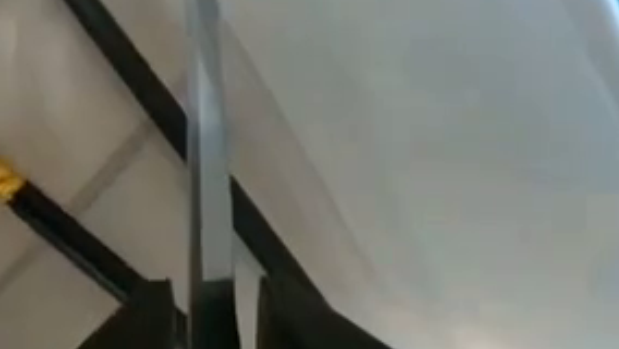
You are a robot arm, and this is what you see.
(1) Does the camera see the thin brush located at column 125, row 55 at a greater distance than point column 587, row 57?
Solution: Yes.
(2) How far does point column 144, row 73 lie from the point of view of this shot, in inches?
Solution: 5.1 in from the camera.
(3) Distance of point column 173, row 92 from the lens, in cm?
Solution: The depth is 13.5 cm.
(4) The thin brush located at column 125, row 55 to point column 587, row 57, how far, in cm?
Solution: Just about 7.8 cm.
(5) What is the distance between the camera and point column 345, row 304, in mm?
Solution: Its depth is about 155 mm.
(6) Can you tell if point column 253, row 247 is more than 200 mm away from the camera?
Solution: No.
